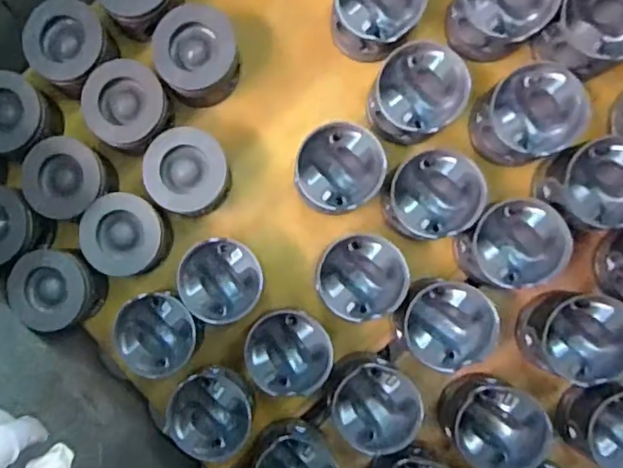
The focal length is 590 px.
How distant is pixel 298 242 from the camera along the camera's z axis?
0.674 metres

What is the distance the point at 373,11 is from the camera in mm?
676

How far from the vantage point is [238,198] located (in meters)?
0.684

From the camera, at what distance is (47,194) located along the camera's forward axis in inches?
24.31

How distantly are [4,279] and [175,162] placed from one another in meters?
0.229

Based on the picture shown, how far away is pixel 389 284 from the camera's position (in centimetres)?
63.5

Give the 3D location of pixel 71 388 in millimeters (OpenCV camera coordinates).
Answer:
(-251, 161, 579)

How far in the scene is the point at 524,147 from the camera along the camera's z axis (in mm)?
656

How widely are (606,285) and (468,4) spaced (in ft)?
1.040

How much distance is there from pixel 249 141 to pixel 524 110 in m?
0.290

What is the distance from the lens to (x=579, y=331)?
673mm

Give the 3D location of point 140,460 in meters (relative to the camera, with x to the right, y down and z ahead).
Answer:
(-0.176, 0.233, 0.579)

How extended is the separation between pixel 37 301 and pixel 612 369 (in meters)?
0.594

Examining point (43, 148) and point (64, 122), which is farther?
point (64, 122)

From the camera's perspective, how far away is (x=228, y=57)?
63.6cm

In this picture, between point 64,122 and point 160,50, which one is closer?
point 160,50

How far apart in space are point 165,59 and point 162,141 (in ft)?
0.295

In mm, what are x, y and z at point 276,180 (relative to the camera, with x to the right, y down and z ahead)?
(-44, -60, 682)

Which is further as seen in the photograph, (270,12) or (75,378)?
(270,12)

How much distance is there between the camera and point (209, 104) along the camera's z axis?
697 millimetres

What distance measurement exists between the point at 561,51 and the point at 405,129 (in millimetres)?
168
